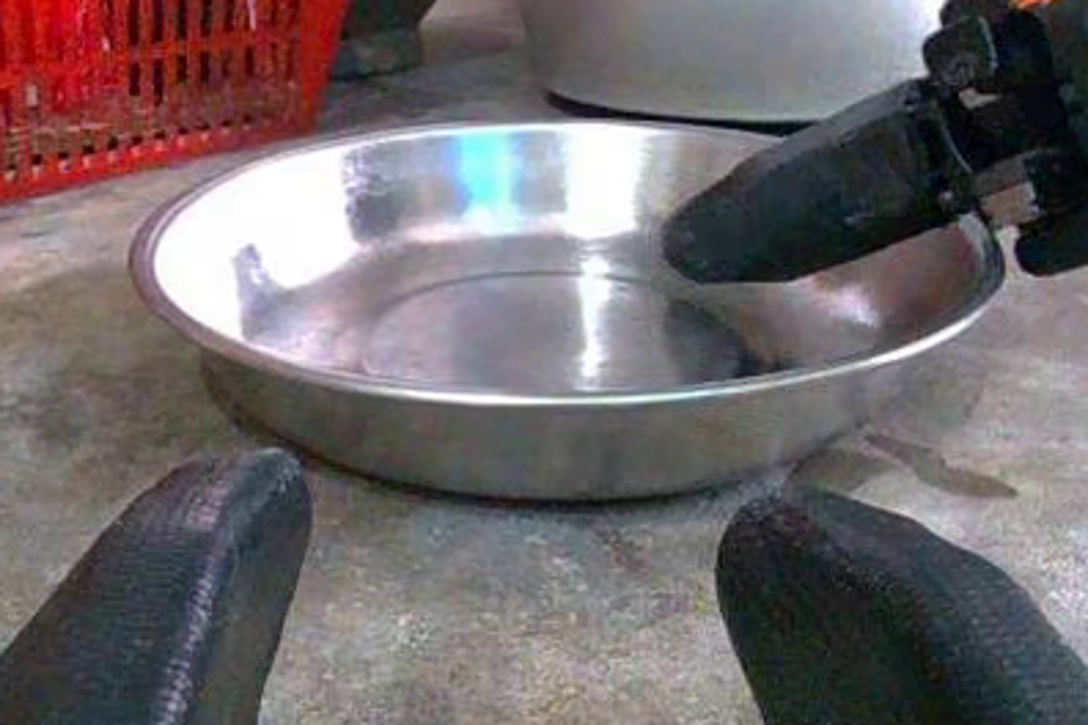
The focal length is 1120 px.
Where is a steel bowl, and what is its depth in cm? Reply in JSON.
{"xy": [446, 308], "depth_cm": 27.0}
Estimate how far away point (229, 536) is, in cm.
8.3
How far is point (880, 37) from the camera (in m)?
0.40
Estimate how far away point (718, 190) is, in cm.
25.0
